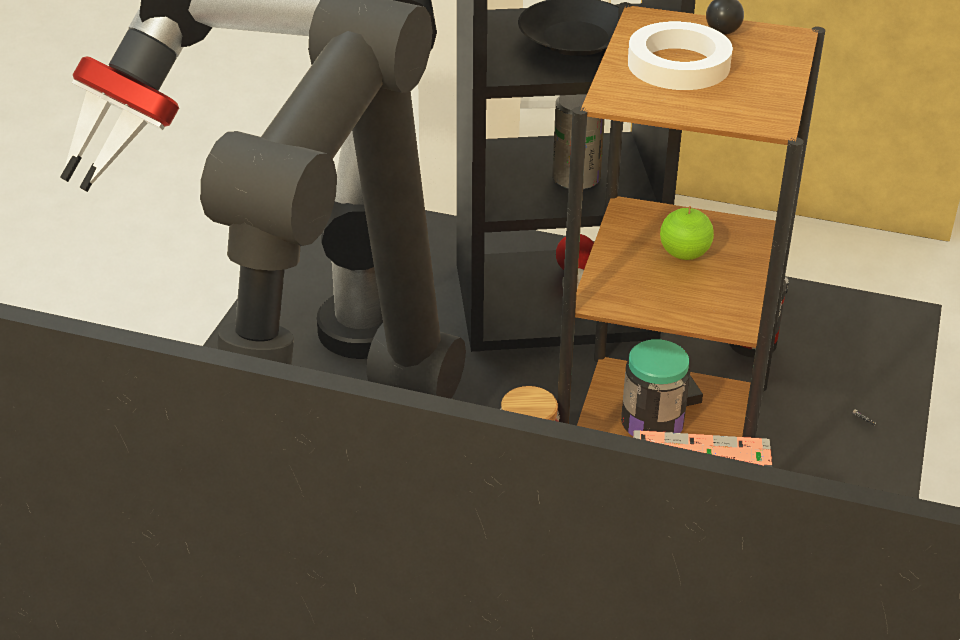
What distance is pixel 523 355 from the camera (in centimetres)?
211.9

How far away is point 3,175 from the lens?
4.042m

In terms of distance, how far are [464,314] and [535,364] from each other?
149 mm

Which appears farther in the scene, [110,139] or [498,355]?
[498,355]

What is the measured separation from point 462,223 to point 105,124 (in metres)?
2.387

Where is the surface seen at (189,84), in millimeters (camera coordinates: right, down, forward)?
(-848, -687, 4437)

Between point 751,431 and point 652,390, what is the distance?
172 millimetres

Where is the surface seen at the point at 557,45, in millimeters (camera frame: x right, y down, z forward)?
(99, -352, 1947)

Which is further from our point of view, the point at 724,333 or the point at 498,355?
the point at 498,355

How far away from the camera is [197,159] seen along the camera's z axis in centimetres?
411.4

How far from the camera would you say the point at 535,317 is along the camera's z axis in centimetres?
216.0

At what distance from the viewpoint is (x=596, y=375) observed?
207.7 centimetres

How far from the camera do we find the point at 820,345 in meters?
2.143

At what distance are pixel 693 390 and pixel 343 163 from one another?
0.551 meters

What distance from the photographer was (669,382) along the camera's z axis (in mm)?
1908

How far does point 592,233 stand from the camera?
3853mm

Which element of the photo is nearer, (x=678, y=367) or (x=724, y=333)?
(x=724, y=333)
